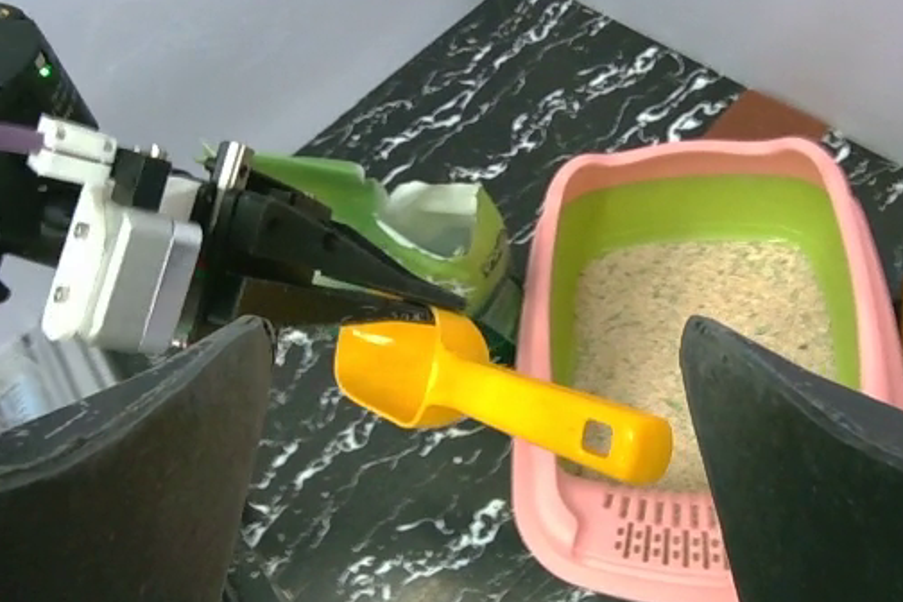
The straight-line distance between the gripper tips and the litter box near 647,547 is 15.6 inches.
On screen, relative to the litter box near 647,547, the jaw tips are higher.
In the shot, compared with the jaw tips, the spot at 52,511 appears lower.
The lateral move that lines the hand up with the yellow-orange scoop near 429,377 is 1.0 inches left.
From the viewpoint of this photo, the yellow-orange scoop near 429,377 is 12.5 inches away.
